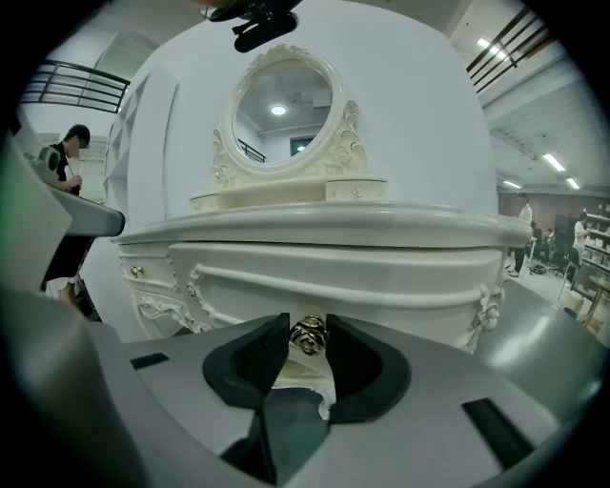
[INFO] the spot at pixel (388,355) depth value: 0.051 m.
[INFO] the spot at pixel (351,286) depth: 0.104 m.
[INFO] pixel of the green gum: Green gum not visible.
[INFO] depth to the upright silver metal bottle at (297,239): Not in this picture.
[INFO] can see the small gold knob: Yes.
